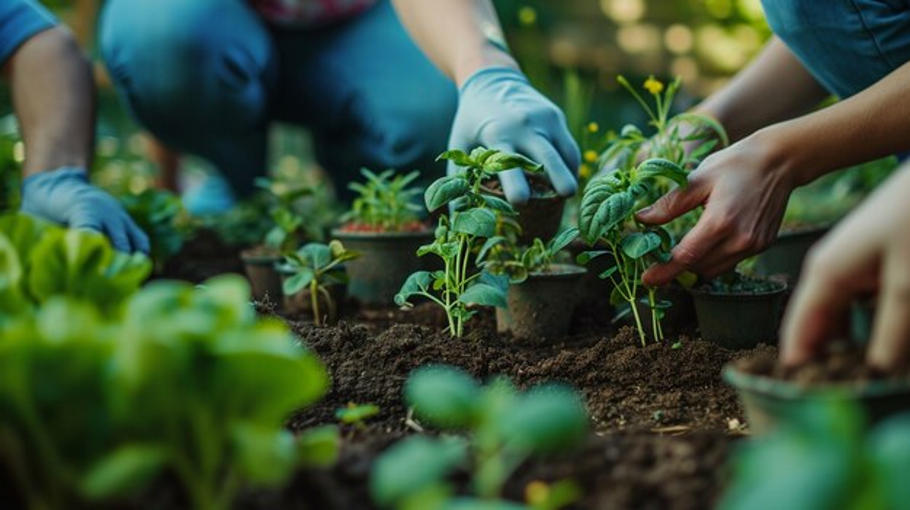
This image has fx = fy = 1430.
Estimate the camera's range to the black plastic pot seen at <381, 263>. Depth: 1.62 metres.
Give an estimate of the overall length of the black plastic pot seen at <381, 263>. Roughly 0.11 metres at its longest.
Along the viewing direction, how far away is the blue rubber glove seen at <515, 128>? The depth is 1.48 metres.
